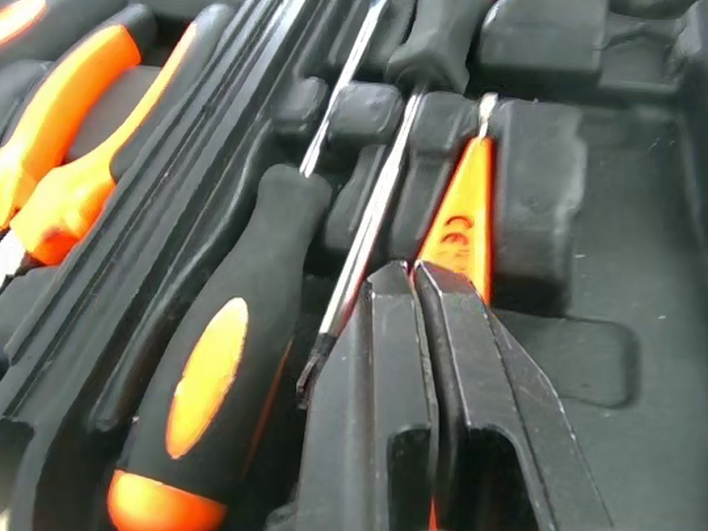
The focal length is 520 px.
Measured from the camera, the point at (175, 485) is 9 centimetres away.
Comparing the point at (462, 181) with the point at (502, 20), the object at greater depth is the point at (502, 20).
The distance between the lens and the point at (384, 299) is 8 centimetres.
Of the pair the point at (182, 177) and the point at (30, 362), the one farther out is the point at (182, 177).
